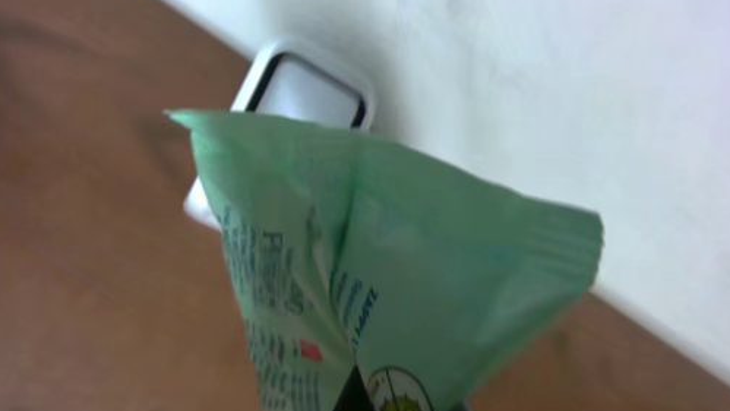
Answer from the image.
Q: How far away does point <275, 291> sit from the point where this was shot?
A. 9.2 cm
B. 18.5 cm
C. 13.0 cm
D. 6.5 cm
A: A
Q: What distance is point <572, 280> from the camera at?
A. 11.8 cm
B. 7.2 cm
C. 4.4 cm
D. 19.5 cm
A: B
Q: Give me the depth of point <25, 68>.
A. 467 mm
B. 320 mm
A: B
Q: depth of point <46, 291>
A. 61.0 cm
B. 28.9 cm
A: B
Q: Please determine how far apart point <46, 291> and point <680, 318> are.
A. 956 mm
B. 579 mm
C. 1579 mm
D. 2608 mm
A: B
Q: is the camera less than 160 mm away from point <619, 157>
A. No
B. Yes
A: A
